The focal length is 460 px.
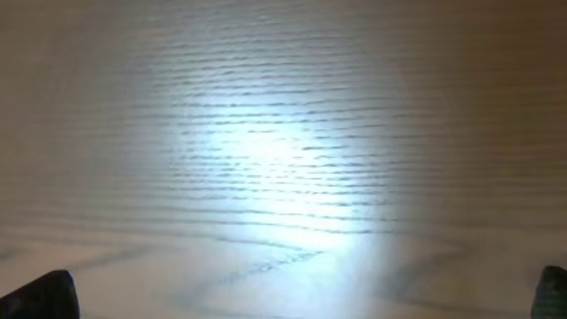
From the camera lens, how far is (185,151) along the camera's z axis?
10.21 inches

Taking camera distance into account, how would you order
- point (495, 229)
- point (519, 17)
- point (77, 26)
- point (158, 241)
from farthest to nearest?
point (158, 241), point (495, 229), point (77, 26), point (519, 17)

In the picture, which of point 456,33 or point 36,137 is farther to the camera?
point 36,137

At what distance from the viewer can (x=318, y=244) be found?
0.282 metres

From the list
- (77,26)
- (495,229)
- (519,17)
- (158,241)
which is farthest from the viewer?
(158,241)

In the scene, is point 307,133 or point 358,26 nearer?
point 358,26

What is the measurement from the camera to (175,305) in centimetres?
32.2

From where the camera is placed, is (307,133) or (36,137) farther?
(36,137)

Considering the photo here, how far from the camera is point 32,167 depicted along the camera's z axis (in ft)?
0.909

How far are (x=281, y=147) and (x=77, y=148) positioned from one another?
11.7cm

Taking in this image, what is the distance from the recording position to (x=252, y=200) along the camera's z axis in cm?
27.1

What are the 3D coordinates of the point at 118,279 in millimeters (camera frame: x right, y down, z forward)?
(-109, 80, 316)

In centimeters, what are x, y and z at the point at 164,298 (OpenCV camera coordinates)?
(-8.0, 9.3, 32.0)

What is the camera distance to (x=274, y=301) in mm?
310

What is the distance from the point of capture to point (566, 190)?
9.62 inches

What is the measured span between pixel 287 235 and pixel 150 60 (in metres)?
0.127

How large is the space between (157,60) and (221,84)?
1.35 inches

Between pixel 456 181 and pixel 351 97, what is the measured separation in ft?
0.250

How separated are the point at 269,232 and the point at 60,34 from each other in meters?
0.157

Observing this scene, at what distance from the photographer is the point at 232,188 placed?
268 mm

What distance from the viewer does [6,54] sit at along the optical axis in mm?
242

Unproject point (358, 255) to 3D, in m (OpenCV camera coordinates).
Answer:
(0.046, 0.058, 0.283)

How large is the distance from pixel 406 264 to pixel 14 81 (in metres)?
0.245
